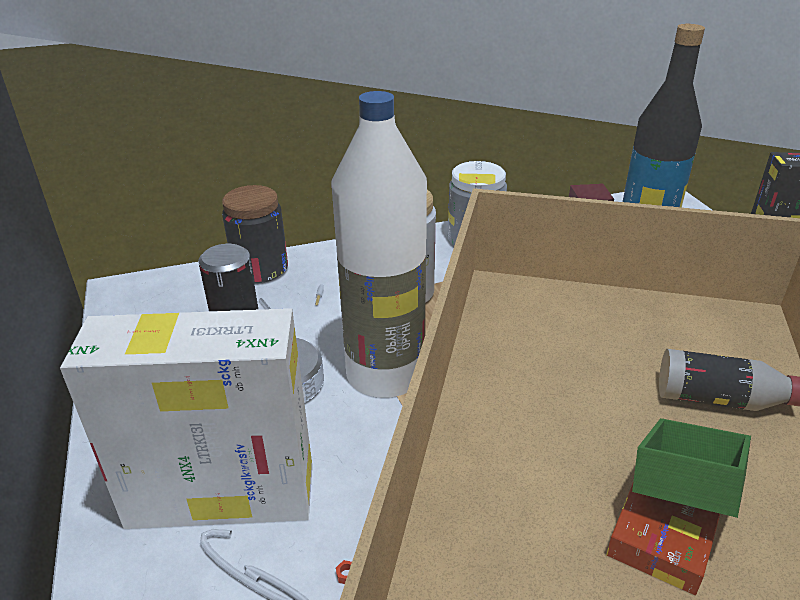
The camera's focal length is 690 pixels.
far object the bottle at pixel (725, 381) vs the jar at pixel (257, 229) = jar
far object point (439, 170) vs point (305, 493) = point (439, 170)
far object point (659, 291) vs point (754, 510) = point (659, 291)
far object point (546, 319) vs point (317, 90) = point (317, 90)
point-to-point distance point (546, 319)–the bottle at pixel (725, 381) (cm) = 22.0
